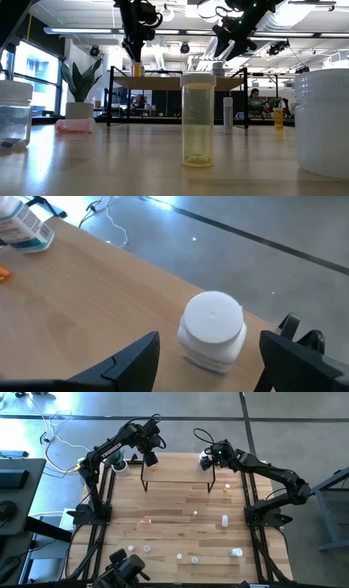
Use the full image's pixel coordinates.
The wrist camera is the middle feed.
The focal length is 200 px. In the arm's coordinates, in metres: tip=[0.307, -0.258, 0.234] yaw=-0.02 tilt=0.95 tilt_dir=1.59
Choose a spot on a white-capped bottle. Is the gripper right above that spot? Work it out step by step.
White-capped bottle: pixel (212, 331)
Where the gripper would land: (212, 350)
Offset right in the picture: about 0.000 m
Offset up in the picture: about 0.009 m
Picture right, in the arm's axes = (cos(yaw), sin(yaw)) = (cos(-0.02), sin(-0.02)) = (1.000, -0.020)
Picture up, in the arm's axes = (-sin(yaw), cos(yaw)) = (0.020, 1.000)
Move = offset right * picture right + offset up * picture up = 0.000 * (1.000, -0.020) + 0.009 * (0.020, 1.000) = (0.000, 0.009) m
New position = tip + move = (0.307, -0.258) + (0.000, 0.009) = (0.307, -0.249) m
Length of the move = sqrt(0.000^2 + 0.009^2) = 0.009 m
Lined up (within 0.02 m)? 0.009 < 0.02, so yes
